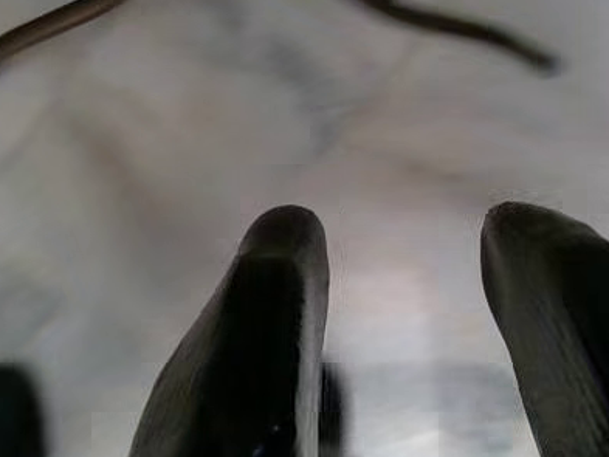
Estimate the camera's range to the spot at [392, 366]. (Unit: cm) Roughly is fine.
The spot at [392, 366] appears at a camera distance of 64 cm.

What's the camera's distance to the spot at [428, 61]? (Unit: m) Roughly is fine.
From the viewpoint of this photo, the spot at [428, 61] is 0.71 m away.

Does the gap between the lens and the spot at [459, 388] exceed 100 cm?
no

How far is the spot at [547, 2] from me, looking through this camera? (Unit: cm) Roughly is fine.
The camera is separated from the spot at [547, 2] by 75 cm.

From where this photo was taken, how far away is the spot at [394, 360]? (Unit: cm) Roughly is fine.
The estimated depth of the spot at [394, 360] from the camera is 64 cm.

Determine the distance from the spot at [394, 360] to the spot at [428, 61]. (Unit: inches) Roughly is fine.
The 3D distance between the spot at [394, 360] and the spot at [428, 61] comes to 13 in.

